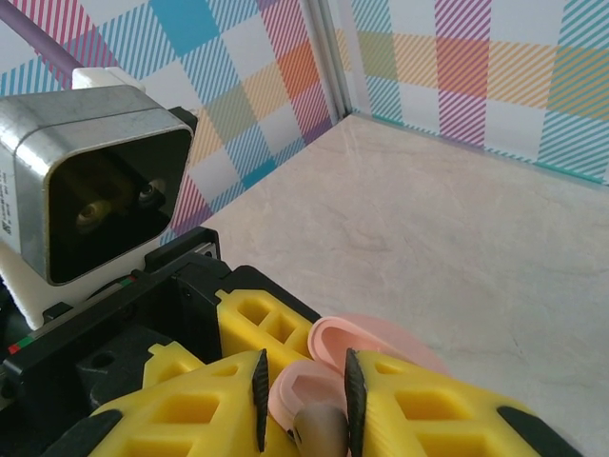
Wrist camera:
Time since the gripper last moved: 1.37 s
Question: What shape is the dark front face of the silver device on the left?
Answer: Rounded rectangle

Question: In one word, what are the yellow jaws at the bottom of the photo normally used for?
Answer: Gripping

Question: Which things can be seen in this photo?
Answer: Yellow and black gripper fingers, pink curved objects, a silver-framed camera-like device, a pale surface and colourful checked panels.

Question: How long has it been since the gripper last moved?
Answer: 1.37 s

